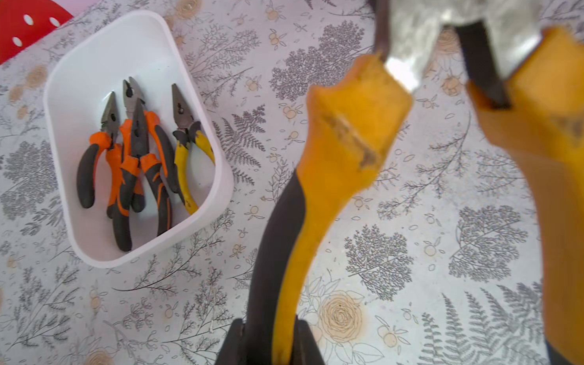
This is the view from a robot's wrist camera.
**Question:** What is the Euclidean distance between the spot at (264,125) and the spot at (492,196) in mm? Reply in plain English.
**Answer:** That's roughly 221 millimetres.

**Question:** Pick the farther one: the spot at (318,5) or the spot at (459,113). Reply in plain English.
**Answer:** The spot at (318,5) is the more distant one.

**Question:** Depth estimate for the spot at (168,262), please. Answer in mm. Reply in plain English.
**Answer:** Roughly 275 millimetres.

